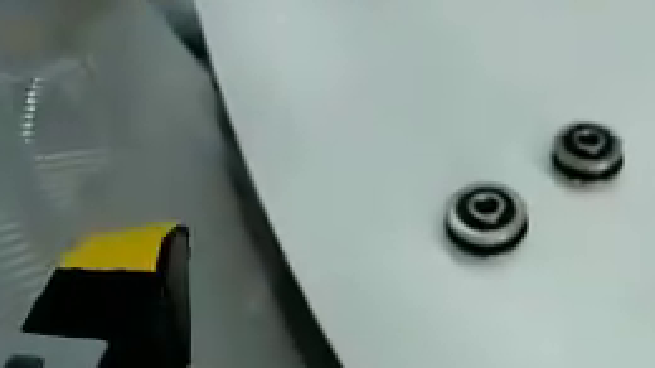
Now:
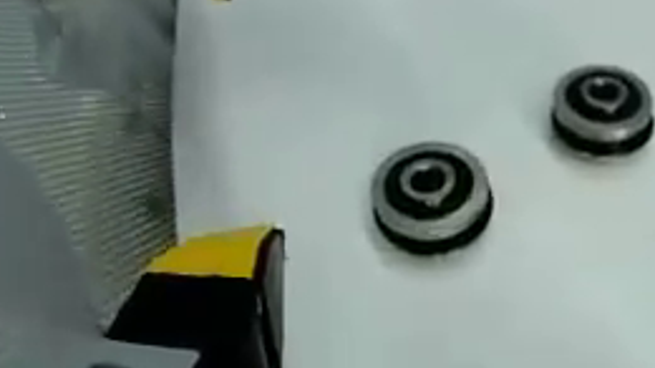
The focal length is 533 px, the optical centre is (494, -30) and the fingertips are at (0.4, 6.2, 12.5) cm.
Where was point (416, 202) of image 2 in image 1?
[480, 222]
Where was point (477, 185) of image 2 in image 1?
[518, 206]
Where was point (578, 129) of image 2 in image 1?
[573, 165]
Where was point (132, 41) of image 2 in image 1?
[171, 94]
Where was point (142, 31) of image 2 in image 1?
[182, 86]
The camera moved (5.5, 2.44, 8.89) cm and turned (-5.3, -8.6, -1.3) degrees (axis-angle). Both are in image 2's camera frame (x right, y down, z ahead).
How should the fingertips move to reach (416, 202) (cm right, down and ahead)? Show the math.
Same point in image 1: (480, 222)
Lens distortion: large, but it mostly cancels out here
Without the rotation = (480, 222) rotated by (5.3, 8.6, 1.3) degrees = (554, 166)
Disparity in x = 554 - 416 = 138 px
Pixels from centre = 554 - 494 = 60 px
Depth = (focal length * move right - pixels from centre * move ahead) / disparity = (533 * 5.5 - 60 * 8.89) / 138 = (2931.5 - 533.4) / 138 = 2398.1 / 138 = 17.4 cm
Right of the camera: about -2.7 cm
Down from the camera: about 8.2 cm
Offset = (right, down, depth) - fingertips = (-2.7, 8.2, 17.4) - (0.4, 6.2, 12.5) = (-3.1, 2.0, 4.9) cm
Is that point where the fingertips would close? no
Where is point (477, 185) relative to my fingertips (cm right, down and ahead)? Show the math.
Same point in image 1: (518, 206)
Lens distortion: large, but it mostly cancels out here
Without the rotation = (518, 206) rotated by (5.3, 8.6, 1.3) degrees = (592, 154)
Disparity in x = 592 - 477 = 115 px
Pixels from centre = 592 - 494 = 98 px
Depth = (focal length * move right - pixels from centre * move ahead) / disparity = (533 * 5.5 - 98 * 8.89) / 115 = (2931.5 - 871.22) / 115 = 2060.28 / 115 = 17.9 cm
Right of the camera: about -0.6 cm
Down from the camera: about 7.6 cm
Offset = (right, down, depth) - fingertips = (-0.6, 7.6, 17.9) - (0.4, 6.2, 12.5) = (-1.0, 1.4, 5.4) cm
Is that point where the fingertips would close? no
